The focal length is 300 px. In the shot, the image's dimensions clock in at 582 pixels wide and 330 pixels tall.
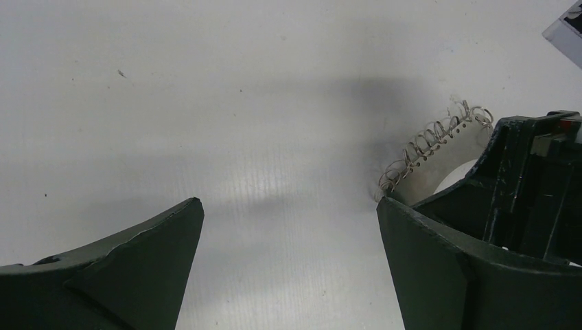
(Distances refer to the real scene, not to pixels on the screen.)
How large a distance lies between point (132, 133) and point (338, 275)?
0.667ft

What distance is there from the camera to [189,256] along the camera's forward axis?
0.425 feet

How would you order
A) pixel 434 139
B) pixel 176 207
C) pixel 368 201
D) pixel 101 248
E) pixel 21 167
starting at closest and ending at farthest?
pixel 101 248, pixel 176 207, pixel 21 167, pixel 368 201, pixel 434 139

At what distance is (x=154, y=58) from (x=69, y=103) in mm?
69

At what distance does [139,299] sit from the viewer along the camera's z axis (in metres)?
0.088

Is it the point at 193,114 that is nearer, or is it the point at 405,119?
the point at 193,114

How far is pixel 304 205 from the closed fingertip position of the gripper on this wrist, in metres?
0.107

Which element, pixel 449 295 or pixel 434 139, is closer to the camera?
pixel 449 295

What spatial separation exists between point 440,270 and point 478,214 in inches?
4.87

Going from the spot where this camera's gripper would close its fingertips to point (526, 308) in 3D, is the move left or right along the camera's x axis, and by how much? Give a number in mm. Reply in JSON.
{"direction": "right", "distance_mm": 46}

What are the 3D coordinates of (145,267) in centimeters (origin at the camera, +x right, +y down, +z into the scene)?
(-4.6, 3.1, 9.1)

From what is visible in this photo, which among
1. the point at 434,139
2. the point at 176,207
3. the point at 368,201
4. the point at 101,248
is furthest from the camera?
the point at 434,139

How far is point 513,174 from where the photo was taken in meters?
0.154

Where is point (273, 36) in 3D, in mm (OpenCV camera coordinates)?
(-19, -117, 263)

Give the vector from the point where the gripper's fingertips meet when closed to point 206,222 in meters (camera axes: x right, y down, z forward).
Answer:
(-0.068, 0.024, 0.083)

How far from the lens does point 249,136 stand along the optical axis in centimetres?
24.8

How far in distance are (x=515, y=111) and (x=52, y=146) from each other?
0.444 m

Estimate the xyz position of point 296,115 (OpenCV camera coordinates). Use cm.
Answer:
(0.1, -4.6, 26.2)

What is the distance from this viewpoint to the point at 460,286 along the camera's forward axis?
0.252 feet

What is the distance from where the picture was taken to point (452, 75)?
1.029 ft

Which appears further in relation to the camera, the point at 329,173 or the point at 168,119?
the point at 329,173

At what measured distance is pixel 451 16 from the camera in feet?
1.053

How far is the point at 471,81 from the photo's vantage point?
32.0cm

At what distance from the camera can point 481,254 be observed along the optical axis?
0.077 m

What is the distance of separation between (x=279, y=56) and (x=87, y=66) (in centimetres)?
15.0

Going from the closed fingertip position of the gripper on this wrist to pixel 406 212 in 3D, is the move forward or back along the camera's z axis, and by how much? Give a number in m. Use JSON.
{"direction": "back", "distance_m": 0.031}
